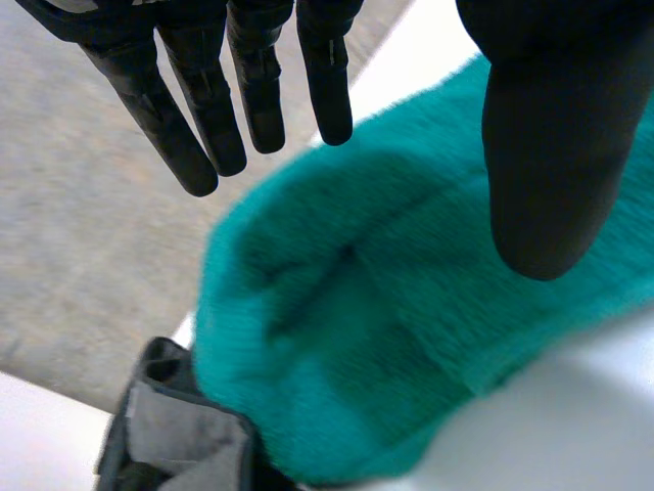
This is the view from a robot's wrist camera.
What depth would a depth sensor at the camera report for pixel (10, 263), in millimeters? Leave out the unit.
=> 416
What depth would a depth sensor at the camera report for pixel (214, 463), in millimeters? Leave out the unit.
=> 164
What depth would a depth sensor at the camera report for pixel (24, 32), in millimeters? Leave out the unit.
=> 387
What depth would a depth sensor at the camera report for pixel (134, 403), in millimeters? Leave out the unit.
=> 233
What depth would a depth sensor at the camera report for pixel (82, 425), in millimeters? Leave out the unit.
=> 426
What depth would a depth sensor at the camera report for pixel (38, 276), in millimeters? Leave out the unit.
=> 430
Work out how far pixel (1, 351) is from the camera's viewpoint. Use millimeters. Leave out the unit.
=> 426
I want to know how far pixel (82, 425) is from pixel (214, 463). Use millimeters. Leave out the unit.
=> 355
